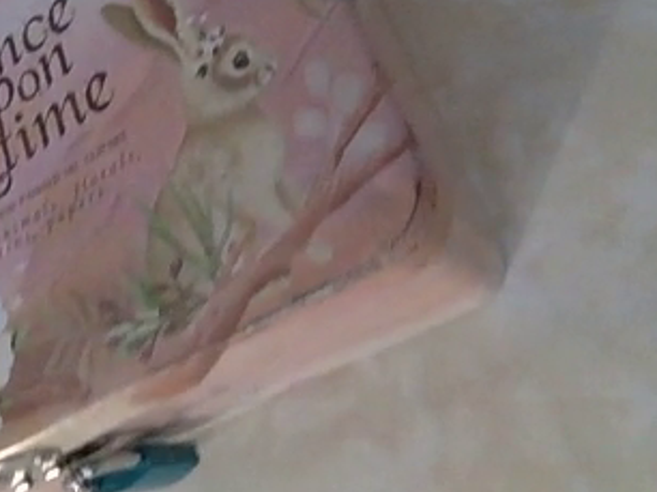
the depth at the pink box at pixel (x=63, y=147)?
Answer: 20.8 cm
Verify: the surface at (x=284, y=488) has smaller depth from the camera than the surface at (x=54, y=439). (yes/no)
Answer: no
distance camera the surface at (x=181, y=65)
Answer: 19.7 cm
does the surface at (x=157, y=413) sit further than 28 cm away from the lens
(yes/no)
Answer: no
